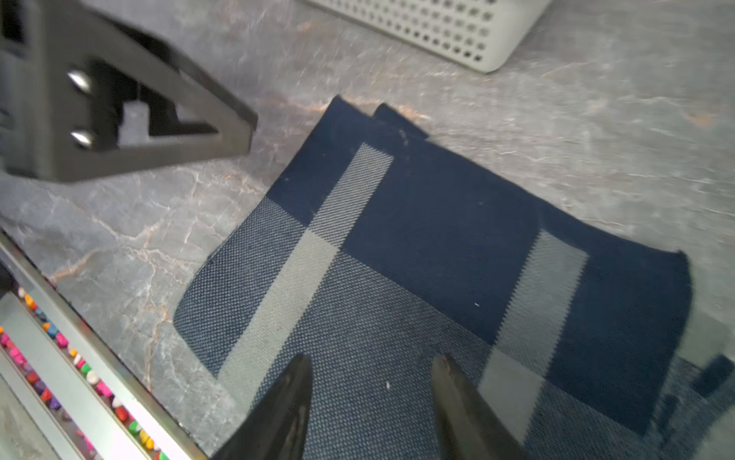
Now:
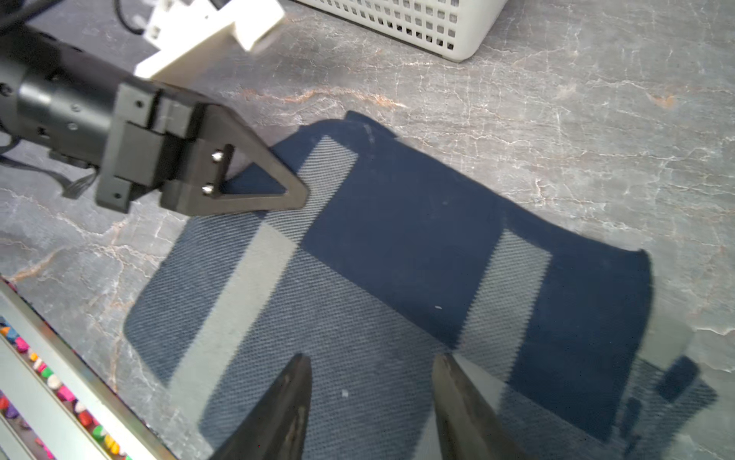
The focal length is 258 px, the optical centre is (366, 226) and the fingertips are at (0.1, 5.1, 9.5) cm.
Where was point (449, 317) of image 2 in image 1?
[487, 314]
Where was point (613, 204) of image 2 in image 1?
[641, 227]
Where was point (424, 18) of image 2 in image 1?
[453, 28]
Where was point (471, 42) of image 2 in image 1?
[500, 53]
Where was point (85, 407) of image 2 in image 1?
[121, 403]
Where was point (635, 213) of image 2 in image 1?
[665, 237]
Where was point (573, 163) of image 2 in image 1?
[601, 182]
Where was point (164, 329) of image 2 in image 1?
[211, 324]
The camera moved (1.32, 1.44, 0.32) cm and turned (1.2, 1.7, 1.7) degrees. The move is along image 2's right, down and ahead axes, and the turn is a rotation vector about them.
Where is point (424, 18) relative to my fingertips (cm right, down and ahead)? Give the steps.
Match in image 1: (453, 28)
Lens distortion: small
With the camera's turn undone = (453, 28) rotated by (-1.2, -1.7, -1.7) degrees = (438, 36)
Parallax in y = 36 - 18 = 18 px
Pixels from centre = 36 - 226 = -190 px
Depth = (focal length * move down - pixels from centre * move ahead) / parallax = (258 * 1.44 - (-190) * 0.32) / 18 = (371.52 - (-60.8)) / 18 = 432.32 / 18 = 24.0 cm
Right of the camera ≈ 5.4 cm
Down from the camera ≈ -18.1 cm
From the fingertips = (right, down, depth) - fingertips = (5.4, -18.1, 24.0) - (0.1, 5.1, 9.5) = (5.3, -23.2, 14.5) cm
Is that point where the fingertips would close? no
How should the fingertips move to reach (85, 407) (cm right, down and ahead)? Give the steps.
Match in image 1: (121, 403)
Lens distortion: small
With the camera's turn undone = (121, 403) rotated by (-1.2, -1.7, -1.7) degrees = (108, 424)
Parallax in x = 108 - 85 = 23 px
Pixels from centre = 108 - 366 = -258 px
Depth = (focal length * move right - pixels from centre * move ahead) / parallax = (258 * 1.32 - (-258) * 0.32) / 23 = (340.56 - (-82.56)) / 23 = 423.12 / 23 = 18.4 cm
Right of the camera ≈ -20.1 cm
Down from the camera ≈ 12.0 cm
From the fingertips = (right, down, depth) - fingertips = (-20.1, 12.0, 18.4) - (0.1, 5.1, 9.5) = (-20.2, 6.9, 8.9) cm
Is that point where the fingertips would close? no
